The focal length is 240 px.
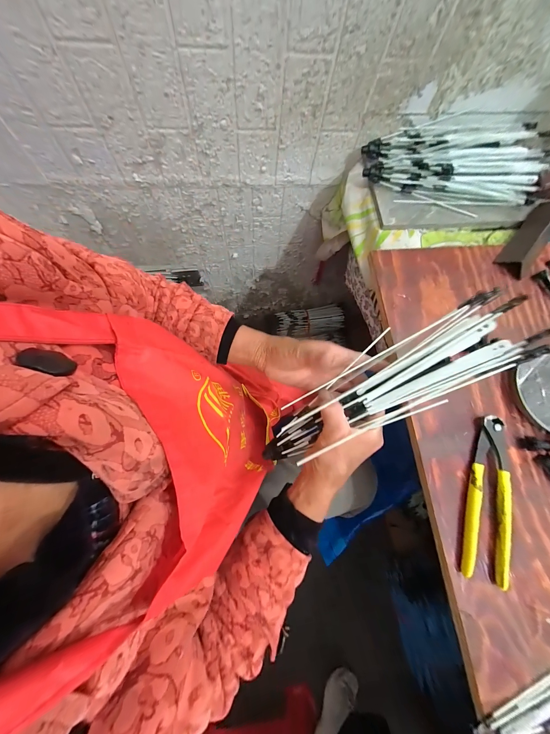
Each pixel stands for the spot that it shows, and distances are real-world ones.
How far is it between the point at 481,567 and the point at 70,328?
0.515 meters

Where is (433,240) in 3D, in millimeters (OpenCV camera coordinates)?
(299, -238, 459)

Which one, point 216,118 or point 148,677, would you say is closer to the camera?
point 148,677

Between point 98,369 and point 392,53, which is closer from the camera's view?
point 98,369

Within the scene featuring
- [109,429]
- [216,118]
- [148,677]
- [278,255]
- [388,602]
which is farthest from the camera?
[388,602]

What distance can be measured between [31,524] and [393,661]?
1.342 metres

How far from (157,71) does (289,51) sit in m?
0.198

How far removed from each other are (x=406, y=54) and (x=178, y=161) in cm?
41.5

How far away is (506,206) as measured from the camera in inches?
18.38

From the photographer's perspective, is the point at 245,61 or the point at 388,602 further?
the point at 388,602

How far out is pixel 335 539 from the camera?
90.8 centimetres

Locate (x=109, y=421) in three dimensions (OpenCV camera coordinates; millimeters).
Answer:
(-90, 30, 132)

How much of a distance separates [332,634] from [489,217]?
145.9 cm

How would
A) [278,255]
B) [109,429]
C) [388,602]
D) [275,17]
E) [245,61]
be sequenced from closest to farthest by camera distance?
[109,429] → [275,17] → [245,61] → [278,255] → [388,602]

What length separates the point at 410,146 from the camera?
1.517 ft

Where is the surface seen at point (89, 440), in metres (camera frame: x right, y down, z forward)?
(-0.094, 0.037, 0.123)

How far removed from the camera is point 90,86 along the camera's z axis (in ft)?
1.212

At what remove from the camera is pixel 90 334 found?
168mm

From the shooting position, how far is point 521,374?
364 millimetres

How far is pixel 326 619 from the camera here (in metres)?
1.014

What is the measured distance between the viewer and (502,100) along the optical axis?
1.436 ft

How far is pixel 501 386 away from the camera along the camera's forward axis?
1.208 feet

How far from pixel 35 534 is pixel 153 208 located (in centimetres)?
66.4
